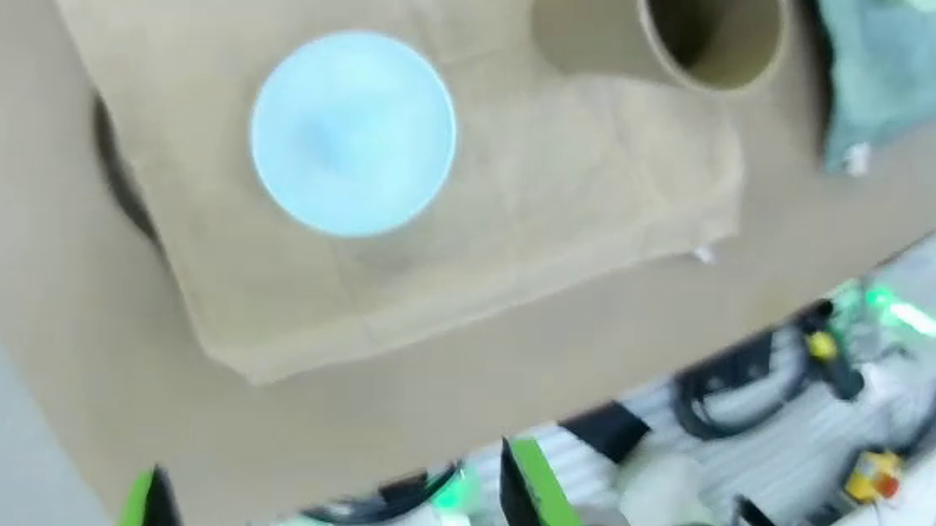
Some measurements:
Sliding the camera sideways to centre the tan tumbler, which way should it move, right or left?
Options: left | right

right

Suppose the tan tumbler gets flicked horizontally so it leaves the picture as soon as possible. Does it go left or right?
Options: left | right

right

